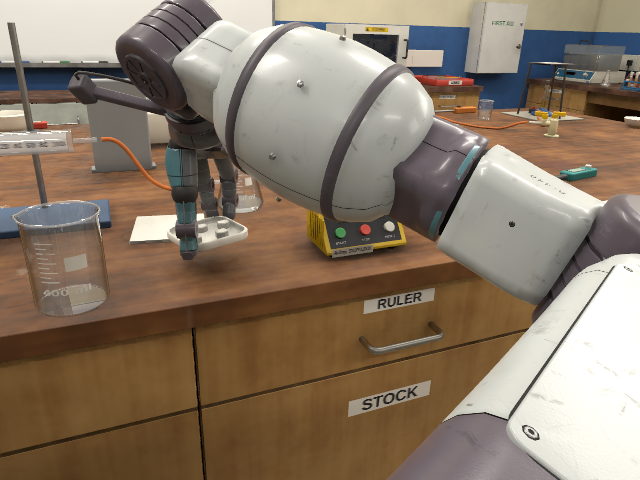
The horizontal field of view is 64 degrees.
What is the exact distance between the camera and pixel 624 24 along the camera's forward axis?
3863mm

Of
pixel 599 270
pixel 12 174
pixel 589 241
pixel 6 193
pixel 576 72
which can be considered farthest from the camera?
pixel 576 72

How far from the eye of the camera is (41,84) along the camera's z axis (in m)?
2.767

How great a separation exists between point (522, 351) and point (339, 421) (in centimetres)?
68.8

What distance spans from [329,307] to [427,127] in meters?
0.378

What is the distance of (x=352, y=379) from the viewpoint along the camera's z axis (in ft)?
2.551

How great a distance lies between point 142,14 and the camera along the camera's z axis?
9.241 feet

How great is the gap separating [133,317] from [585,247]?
46.3 cm

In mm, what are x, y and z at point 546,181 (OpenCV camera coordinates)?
(159, -41, 359)

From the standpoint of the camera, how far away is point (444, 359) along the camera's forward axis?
841 millimetres

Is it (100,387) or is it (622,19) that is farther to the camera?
(622,19)

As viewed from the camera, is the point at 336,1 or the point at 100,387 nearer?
the point at 100,387

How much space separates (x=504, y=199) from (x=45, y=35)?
9.832ft

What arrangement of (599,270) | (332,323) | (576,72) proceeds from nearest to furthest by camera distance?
(599,270), (332,323), (576,72)

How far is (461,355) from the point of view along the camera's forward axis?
2.799 ft

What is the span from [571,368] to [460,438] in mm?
54

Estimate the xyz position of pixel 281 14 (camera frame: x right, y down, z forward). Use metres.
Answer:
(-0.234, -1.370, 3.114)

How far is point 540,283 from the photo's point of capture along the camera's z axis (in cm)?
34.6

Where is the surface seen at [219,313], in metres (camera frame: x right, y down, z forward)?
(-0.121, 0.089, 0.619)

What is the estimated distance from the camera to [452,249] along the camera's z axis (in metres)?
0.375

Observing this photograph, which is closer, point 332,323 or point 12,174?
point 332,323

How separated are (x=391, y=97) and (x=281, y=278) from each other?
35.4cm

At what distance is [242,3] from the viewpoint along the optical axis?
2993 mm
